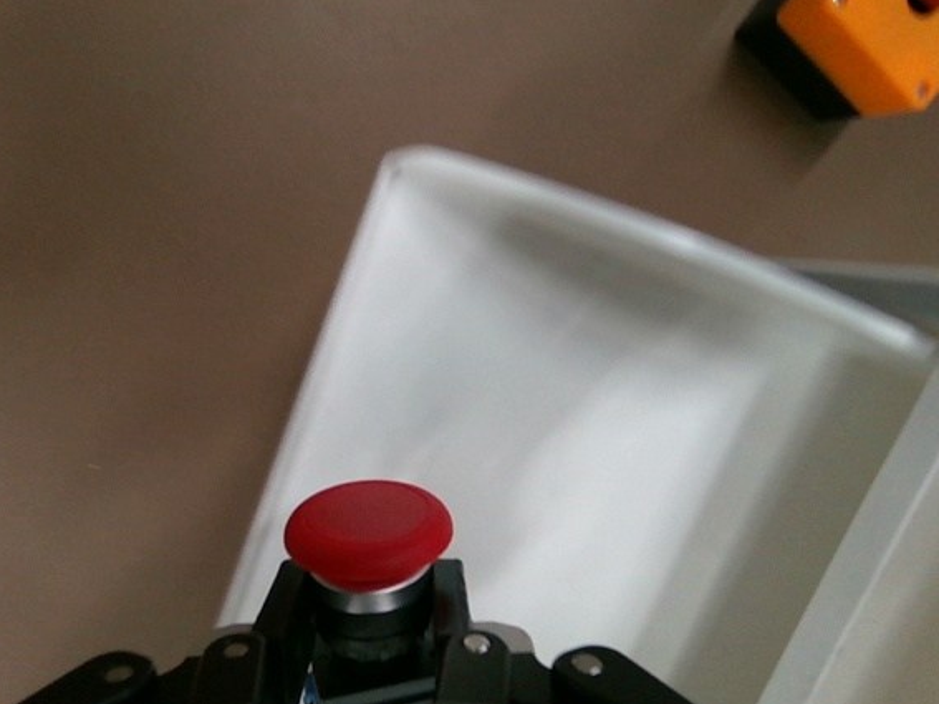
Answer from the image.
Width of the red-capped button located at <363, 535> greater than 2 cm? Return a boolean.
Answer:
True
